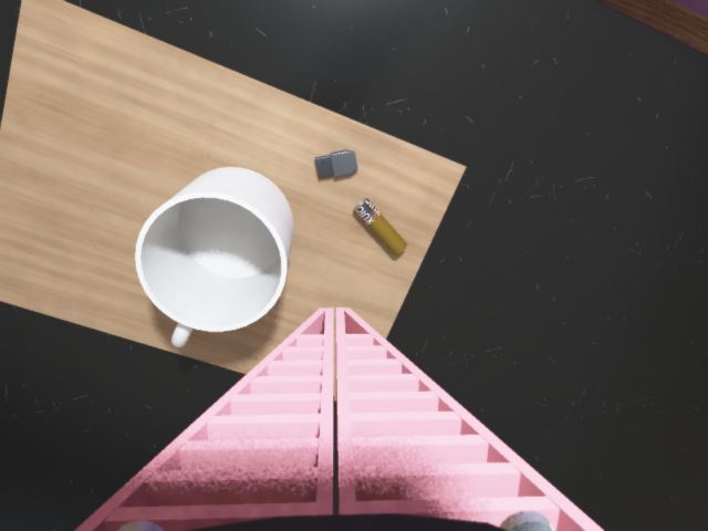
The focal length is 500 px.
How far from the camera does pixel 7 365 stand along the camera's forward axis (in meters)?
0.423

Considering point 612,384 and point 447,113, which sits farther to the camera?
point 612,384

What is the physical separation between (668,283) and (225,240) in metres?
0.381

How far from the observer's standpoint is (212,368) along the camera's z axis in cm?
43.7

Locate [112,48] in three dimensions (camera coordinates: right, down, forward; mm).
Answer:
(-166, -150, 343)

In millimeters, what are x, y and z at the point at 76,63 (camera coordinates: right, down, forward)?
(-192, -140, 345)

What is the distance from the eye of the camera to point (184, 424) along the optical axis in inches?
17.89

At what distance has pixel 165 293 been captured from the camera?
1.069 feet

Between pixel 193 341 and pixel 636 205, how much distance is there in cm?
38.6

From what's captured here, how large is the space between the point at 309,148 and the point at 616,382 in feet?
1.168

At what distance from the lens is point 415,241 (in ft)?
1.333

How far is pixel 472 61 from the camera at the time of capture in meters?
0.363

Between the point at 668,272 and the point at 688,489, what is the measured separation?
0.257 m

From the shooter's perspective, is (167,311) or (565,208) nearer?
(167,311)

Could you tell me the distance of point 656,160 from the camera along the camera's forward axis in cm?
39.8

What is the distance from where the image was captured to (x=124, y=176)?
1.225ft

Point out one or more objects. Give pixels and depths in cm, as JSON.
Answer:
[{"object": "plug", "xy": [336, 164], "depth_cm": 37.3}, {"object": "battery", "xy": [379, 226], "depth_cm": 38.5}, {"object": "mug", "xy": [217, 251], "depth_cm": 39.4}]

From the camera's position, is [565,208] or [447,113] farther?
[565,208]
